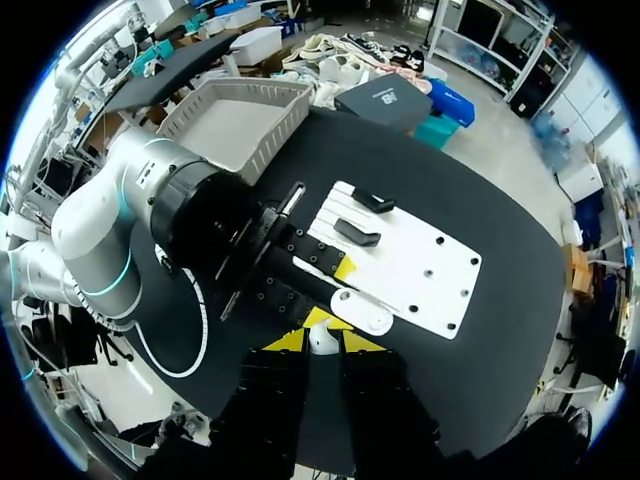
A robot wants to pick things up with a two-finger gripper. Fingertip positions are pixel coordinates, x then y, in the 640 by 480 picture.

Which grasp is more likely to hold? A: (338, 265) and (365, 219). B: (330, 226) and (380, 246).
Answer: B

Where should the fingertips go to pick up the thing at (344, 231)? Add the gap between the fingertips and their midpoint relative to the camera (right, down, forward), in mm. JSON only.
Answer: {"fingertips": [[349, 249], [360, 225]], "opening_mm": 42, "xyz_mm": [46, -21, 317]}

